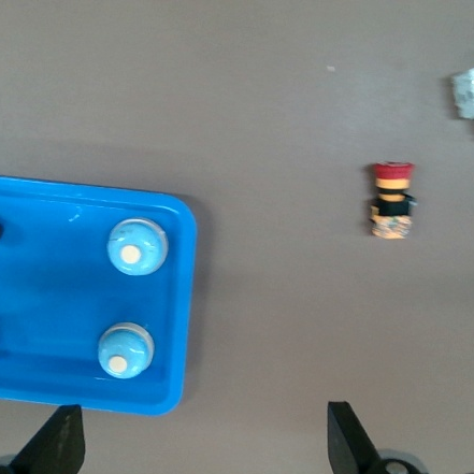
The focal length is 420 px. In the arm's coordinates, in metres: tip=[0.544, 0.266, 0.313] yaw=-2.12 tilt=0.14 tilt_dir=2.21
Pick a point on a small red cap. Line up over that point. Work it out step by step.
Small red cap: pixel (386, 169)
Spot straight below the gripper: (234, 244)
Error right in the image ≈ 0.155 m
Error up in the image ≈ 0.084 m
Image right, in the arm's axes = (cos(yaw), sin(yaw)) = (cos(-2.12), sin(-2.12)) = (-0.522, -0.853)
Image up, in the arm's axes = (-sin(yaw), cos(yaw)) = (0.853, -0.522)
Move = error right × image right + error up × image up = 0.155 × (-0.522, -0.853) + 0.084 × (0.853, -0.522) = (-0.009, -0.176) m
Goal = tip + move = (0.544, 0.266) + (-0.009, -0.176) = (0.535, 0.090) m
Distance to move = √((-0.009)² + (-0.176)²) = 0.176 m
Lined up already (within 0.02 m)? 0.176 ≥ 0.02, so no
